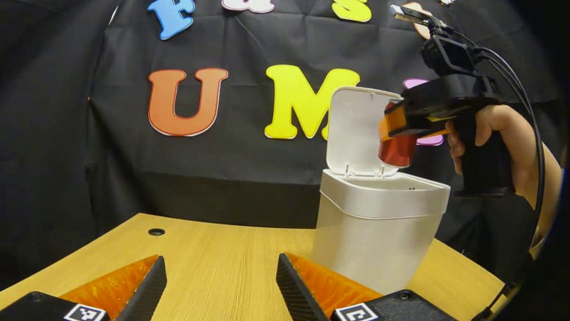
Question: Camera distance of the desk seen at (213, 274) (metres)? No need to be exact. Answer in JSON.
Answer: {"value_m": 0.43}

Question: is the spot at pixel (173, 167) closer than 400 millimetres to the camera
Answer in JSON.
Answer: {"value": false}

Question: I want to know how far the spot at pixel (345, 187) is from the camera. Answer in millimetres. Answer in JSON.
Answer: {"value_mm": 315}

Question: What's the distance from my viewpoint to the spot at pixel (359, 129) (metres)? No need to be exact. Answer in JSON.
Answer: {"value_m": 0.46}

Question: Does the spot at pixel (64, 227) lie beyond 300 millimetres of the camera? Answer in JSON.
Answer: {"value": true}

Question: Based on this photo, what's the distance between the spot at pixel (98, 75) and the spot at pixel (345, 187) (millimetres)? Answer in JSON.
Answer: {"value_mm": 939}

